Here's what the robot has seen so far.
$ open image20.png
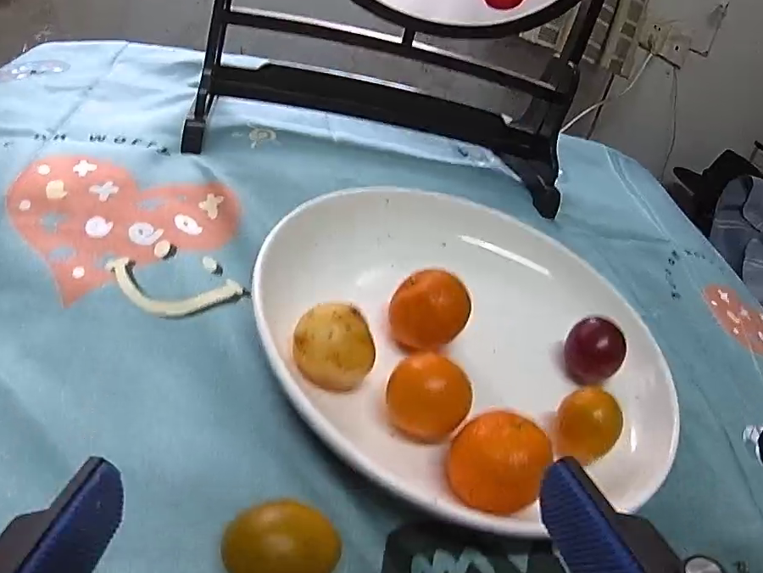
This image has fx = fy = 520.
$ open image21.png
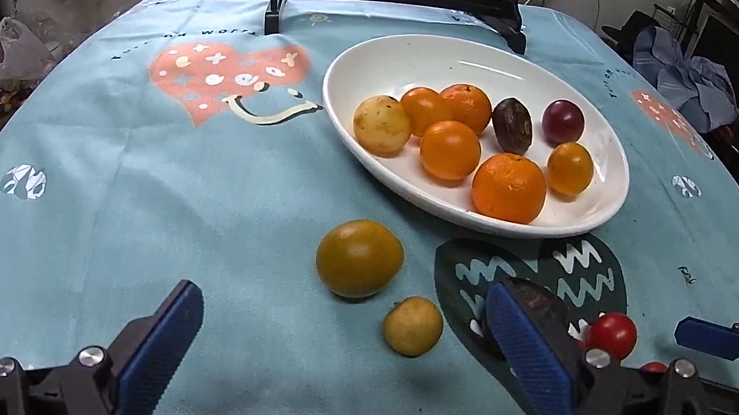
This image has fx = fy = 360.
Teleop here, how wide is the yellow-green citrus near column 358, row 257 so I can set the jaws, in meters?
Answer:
Just about 0.040 m.
